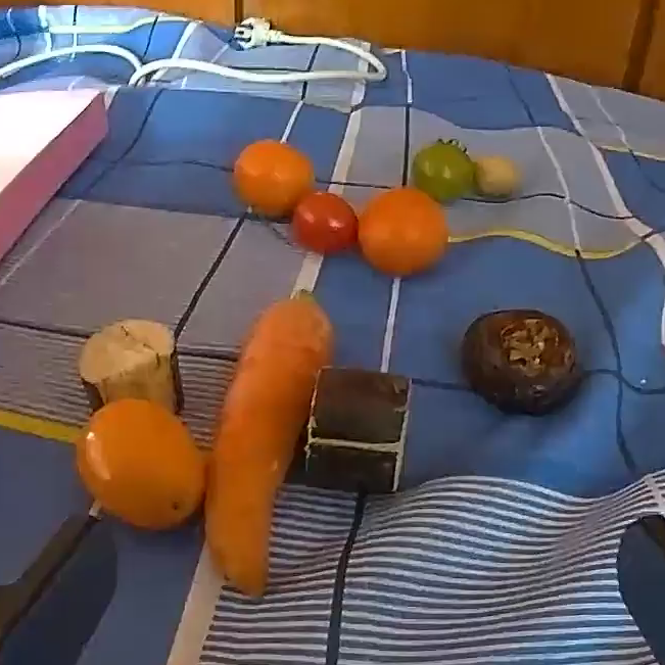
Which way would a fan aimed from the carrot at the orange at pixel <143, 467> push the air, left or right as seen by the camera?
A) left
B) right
A
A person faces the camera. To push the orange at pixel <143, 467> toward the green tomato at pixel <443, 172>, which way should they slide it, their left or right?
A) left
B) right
A
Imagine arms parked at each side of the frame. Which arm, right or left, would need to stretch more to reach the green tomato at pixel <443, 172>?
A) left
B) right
A
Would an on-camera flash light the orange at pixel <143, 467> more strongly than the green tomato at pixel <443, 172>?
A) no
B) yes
B
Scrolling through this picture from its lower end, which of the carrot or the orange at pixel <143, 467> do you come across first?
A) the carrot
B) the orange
B
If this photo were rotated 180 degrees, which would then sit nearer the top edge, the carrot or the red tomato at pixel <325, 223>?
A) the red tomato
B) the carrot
B
